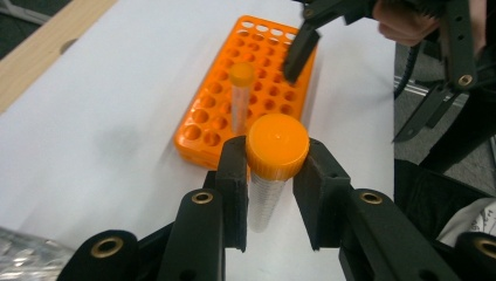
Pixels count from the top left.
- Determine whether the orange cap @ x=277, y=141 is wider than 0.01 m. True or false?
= true
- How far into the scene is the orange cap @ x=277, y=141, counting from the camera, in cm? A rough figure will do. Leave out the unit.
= 9
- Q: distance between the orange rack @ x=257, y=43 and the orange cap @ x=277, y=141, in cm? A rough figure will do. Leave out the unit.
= 30
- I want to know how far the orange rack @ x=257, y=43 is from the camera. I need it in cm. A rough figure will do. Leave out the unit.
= 35
